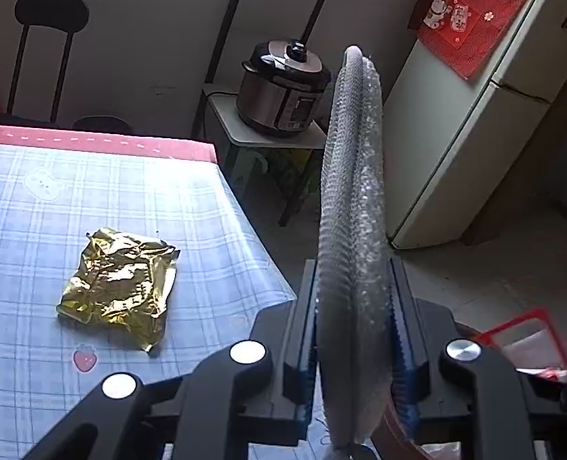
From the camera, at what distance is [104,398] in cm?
7.2

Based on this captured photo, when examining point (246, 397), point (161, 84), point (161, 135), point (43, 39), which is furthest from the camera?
point (161, 135)

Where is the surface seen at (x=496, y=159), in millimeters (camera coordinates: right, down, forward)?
(901, -287, 1594)

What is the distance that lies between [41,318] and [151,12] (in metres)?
1.164

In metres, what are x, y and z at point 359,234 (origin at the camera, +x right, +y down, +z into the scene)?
(0.018, 0.001, 0.098)

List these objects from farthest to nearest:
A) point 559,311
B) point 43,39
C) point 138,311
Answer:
1. point 559,311
2. point 43,39
3. point 138,311

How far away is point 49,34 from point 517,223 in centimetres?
266.1

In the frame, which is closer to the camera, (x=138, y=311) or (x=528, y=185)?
(x=138, y=311)

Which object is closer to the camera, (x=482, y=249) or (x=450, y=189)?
(x=450, y=189)

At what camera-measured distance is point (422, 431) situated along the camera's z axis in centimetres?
7.1

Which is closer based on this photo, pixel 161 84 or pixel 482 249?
pixel 161 84

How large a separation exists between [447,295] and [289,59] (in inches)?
46.27

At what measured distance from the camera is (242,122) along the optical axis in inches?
52.85

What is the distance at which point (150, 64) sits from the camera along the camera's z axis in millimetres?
1352

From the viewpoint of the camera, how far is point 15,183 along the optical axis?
480 mm

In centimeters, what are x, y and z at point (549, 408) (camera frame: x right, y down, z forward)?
(5.0, 3.7, 6.4)

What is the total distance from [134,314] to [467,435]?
0.386 metres

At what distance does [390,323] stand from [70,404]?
356mm

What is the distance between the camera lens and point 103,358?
1.228ft

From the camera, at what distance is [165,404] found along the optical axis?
0.253ft

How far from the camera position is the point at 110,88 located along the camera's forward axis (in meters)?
1.353

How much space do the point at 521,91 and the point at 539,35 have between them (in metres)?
0.246

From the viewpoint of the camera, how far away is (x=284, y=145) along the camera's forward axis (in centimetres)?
135.3
